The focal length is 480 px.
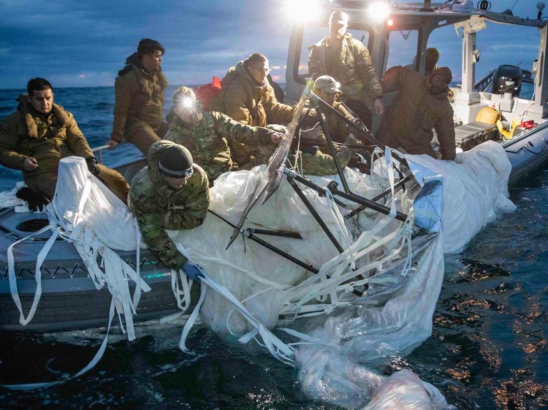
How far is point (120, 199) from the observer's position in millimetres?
4344

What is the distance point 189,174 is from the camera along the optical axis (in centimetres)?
355

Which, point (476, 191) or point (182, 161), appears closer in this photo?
point (182, 161)

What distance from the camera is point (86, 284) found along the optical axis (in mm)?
3915

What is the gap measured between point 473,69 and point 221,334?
832 cm

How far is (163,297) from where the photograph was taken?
418 centimetres

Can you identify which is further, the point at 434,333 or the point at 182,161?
the point at 434,333

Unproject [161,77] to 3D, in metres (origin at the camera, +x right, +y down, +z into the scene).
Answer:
(-1.37, -1.55, 5.85)

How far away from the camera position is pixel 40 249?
3944 mm

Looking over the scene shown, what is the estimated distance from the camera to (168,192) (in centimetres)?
381

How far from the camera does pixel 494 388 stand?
144 inches

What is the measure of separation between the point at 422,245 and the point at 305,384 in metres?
1.46

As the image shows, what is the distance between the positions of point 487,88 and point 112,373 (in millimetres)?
11855

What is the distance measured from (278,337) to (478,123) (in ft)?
22.1

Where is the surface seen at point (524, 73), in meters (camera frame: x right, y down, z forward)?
(6.84, -3.59, 13.09)

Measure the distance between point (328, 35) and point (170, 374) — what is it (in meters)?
4.56

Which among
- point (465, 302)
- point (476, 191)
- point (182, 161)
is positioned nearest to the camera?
point (182, 161)

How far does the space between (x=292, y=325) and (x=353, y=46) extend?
12.4 feet

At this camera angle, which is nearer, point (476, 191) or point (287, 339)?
point (287, 339)

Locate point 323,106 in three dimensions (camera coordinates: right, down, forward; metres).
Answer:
(0.44, -0.89, 4.29)

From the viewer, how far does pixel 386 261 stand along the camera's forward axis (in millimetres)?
4043

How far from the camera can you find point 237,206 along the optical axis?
4149mm

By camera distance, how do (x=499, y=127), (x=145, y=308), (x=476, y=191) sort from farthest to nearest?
(x=499, y=127) > (x=476, y=191) > (x=145, y=308)
